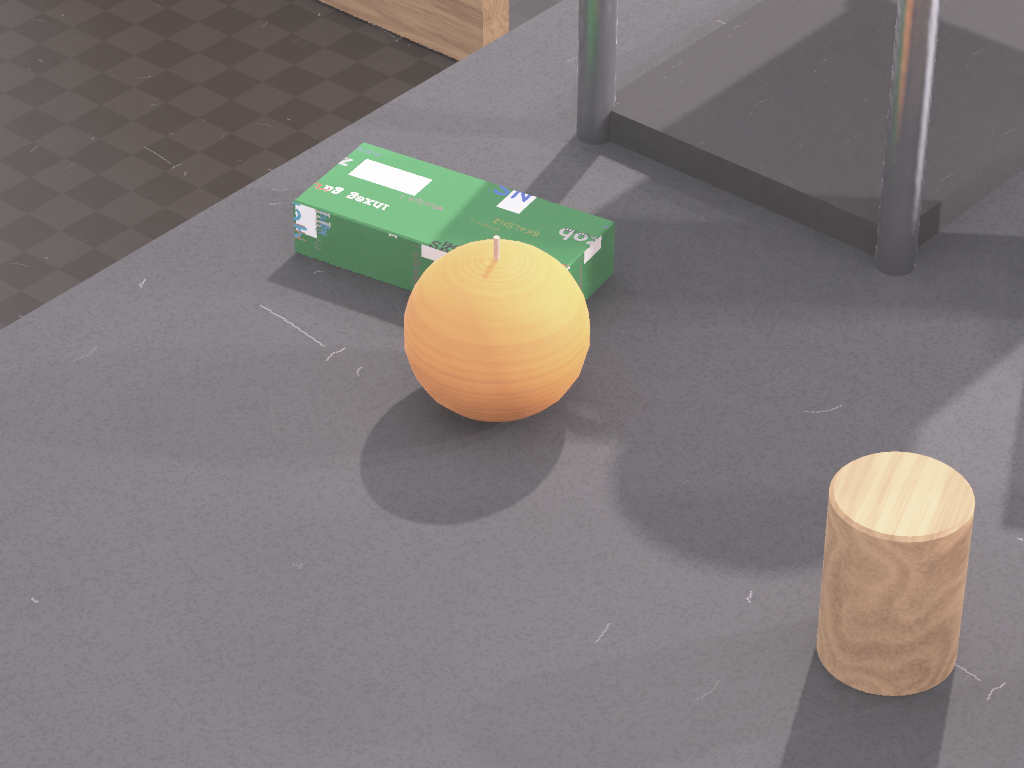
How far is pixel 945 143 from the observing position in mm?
1354

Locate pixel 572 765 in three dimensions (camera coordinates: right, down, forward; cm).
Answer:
(2.1, 13.3, 105.0)

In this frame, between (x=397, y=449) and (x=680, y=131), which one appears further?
(x=680, y=131)

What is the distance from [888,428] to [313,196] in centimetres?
27.1

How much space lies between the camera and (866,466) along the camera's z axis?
3.503ft

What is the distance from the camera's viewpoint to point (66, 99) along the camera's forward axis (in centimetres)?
291.1

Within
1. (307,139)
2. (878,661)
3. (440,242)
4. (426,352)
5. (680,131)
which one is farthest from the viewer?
(307,139)

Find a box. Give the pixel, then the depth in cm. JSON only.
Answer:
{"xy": [434, 215], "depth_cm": 128.4}

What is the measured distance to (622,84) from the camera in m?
1.428

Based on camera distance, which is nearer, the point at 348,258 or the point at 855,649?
the point at 855,649

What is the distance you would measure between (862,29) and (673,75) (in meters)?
0.102

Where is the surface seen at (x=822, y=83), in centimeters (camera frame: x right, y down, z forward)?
(14.4, -13.9, 139.6)

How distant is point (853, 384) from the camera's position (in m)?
1.233

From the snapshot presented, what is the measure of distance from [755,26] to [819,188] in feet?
0.478

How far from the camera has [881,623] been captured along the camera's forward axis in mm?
1059

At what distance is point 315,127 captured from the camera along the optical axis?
287.0 cm

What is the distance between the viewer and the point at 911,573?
3.425 feet

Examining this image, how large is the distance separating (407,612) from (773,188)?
31.5cm
